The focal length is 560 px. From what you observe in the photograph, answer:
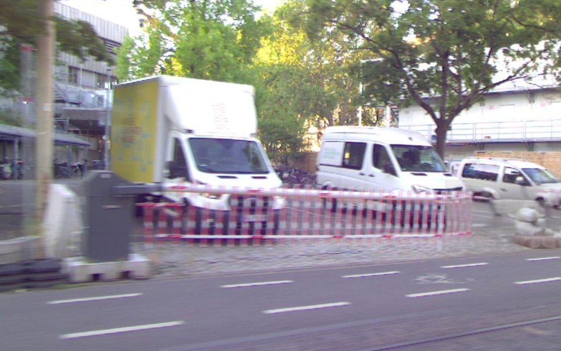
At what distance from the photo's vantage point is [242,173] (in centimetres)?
1085

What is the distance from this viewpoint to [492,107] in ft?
108

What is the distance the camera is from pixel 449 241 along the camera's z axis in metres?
10.8

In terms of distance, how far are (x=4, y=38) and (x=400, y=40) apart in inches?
594

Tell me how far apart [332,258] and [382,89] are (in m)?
10.4

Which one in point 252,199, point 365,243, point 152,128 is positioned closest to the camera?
point 365,243

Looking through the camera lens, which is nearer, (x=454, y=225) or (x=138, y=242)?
(x=138, y=242)

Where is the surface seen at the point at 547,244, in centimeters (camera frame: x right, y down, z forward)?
(517, 128, 1042)

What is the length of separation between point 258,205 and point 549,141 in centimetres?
2675

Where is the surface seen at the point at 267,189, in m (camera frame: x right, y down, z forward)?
(-0.25, 0.25, 10.88)

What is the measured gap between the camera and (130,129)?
14.1 m

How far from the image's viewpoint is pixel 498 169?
18.5m

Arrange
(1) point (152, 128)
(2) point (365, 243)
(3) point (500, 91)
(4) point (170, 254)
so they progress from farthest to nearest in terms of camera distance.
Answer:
(3) point (500, 91) > (1) point (152, 128) > (2) point (365, 243) > (4) point (170, 254)

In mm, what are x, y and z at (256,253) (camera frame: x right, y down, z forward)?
(-379, 1220, 9176)

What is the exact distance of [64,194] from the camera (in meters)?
8.89

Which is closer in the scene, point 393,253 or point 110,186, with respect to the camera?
point 110,186

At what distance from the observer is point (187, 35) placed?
25645mm

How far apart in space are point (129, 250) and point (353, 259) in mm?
3349

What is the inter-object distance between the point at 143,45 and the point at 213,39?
3.26m

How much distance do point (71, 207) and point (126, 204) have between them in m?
1.57

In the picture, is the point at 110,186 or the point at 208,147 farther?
the point at 208,147

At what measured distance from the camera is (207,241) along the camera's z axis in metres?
10.1

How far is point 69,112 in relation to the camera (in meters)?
45.9
